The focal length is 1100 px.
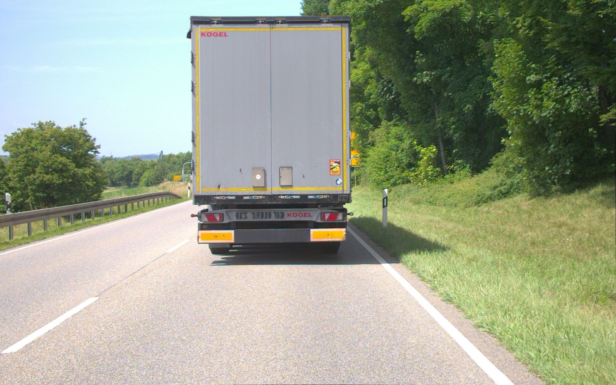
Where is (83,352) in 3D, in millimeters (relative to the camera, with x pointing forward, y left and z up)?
(9425, 1904, -1393)

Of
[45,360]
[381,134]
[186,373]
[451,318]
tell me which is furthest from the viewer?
[381,134]

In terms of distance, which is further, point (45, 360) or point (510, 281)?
point (510, 281)

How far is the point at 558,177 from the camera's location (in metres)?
36.1

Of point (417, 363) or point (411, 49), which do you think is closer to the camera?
point (417, 363)

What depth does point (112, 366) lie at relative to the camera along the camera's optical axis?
859 centimetres

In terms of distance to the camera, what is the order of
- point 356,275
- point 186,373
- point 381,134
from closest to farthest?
point 186,373 < point 356,275 < point 381,134

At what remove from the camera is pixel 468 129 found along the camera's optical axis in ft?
167

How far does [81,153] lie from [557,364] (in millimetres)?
39036

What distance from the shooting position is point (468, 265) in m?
15.9

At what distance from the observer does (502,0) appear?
42446mm

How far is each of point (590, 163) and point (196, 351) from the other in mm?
27730

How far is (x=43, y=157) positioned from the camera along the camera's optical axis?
4385cm

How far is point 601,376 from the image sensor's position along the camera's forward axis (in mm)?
7641

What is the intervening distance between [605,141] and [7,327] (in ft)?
88.3

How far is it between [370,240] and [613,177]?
1357 centimetres

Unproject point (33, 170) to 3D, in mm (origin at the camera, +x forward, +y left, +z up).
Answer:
(43934, 10905, 719)

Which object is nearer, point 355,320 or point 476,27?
point 355,320

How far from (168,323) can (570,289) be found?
6.16 meters

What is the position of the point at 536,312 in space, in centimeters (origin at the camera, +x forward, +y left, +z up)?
(1129, -237, -126)

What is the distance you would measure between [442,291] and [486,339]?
12.7ft

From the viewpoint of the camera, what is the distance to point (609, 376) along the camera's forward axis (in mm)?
7620

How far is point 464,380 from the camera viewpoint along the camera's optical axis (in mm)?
8109
